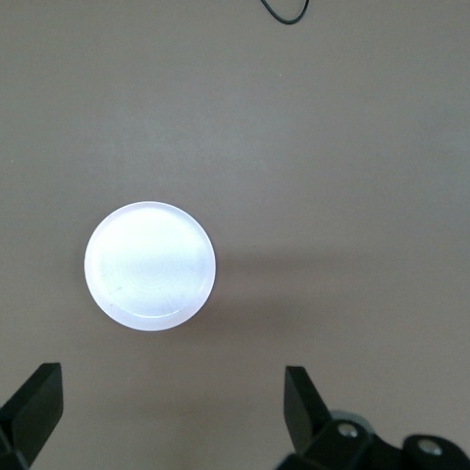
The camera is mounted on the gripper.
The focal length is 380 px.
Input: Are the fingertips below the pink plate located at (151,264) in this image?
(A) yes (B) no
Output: A
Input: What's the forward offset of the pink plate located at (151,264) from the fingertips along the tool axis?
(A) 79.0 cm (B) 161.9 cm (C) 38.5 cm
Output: C
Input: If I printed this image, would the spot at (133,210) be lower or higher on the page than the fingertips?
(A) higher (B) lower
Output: A
